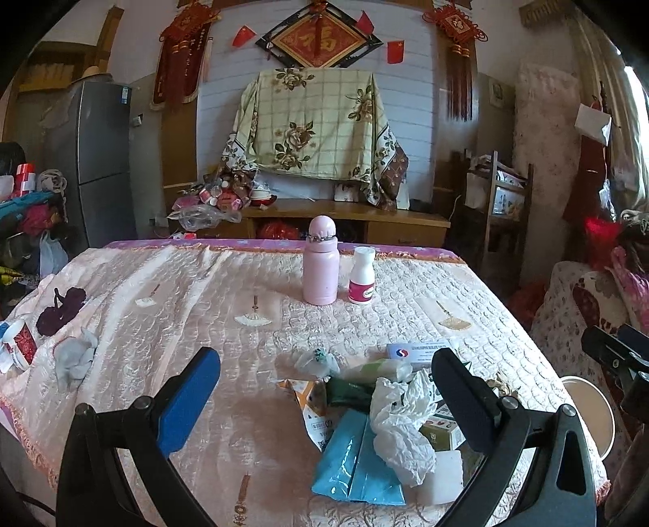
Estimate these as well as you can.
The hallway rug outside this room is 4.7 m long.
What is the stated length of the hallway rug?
4.7 m

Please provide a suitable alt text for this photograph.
Two black robotic grippers face a quilted surface holding bottles and a pile of assorted packaging in a cluttered room.

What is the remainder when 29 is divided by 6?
The remainder is 5

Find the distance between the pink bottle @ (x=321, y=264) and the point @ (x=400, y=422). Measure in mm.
A straight line from the pink bottle @ (x=321, y=264) to the point @ (x=400, y=422) would be 303 millimeters long.

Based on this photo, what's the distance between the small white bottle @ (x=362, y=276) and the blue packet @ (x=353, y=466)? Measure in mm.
From the small white bottle @ (x=362, y=276) to the blue packet @ (x=353, y=466) it is 340 millimeters.

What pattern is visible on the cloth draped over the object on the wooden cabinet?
The cloth bears a checked pattern with floral motifs.

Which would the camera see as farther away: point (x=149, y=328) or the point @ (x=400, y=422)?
Of point (x=149, y=328) and the point @ (x=400, y=422), the one with the larger depth is point (x=149, y=328).

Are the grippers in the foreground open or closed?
Both of the grippers in the foreground appear to be open.

